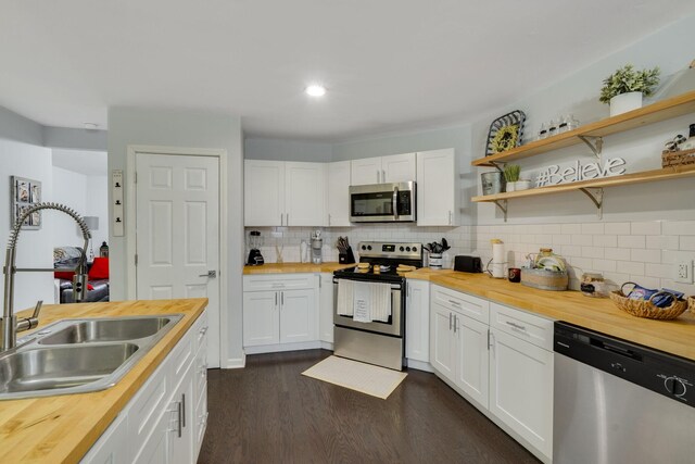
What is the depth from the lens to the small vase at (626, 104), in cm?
182.2
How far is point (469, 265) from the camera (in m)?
3.109
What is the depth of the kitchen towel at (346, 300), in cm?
328.7
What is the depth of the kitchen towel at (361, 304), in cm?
319.6
